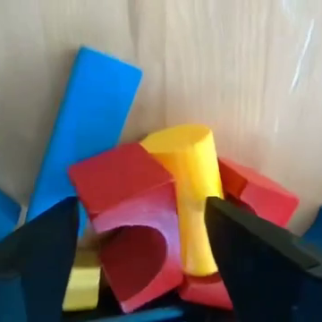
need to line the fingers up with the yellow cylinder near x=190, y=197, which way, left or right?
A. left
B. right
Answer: B. right
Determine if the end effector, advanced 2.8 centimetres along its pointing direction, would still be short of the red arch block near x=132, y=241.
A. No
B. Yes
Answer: A. No
